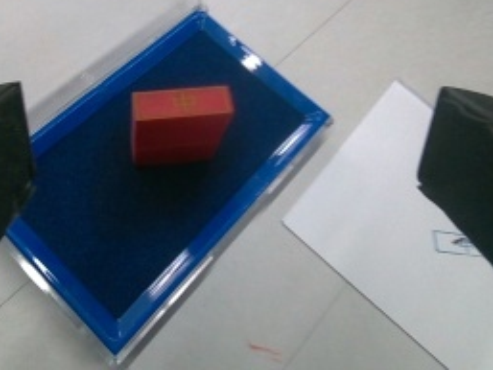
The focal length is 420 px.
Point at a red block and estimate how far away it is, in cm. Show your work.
Pixel: (181, 115)
Edge pixels: (133, 125), (227, 125)
Apparent span = 227 - 133 = 94 px
True span ~ 3.3 cm
Depth = focal length * true span / apparent span = 420 * 3.3 / 94 = 14.7 cm
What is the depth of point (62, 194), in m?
0.160
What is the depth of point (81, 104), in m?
0.174
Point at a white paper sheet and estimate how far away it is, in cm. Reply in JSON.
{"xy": [363, 217], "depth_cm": 18.9}
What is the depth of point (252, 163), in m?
0.177
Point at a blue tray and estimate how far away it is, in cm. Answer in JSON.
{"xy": [117, 231], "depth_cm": 15.8}
